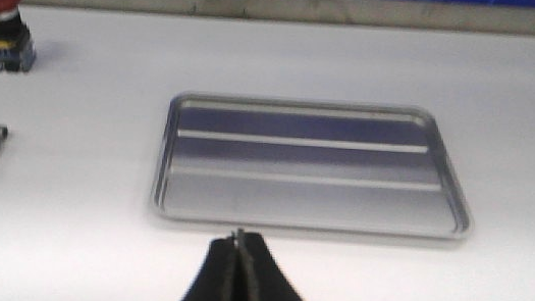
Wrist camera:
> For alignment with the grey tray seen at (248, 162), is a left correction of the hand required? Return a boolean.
False
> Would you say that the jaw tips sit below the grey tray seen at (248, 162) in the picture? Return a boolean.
True.
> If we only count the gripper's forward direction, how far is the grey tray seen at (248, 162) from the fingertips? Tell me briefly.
Looks like 27.7 cm.
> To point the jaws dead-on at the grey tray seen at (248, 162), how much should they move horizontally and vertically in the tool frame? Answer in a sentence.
Move 1.1 cm to the right and 9.2 cm down.
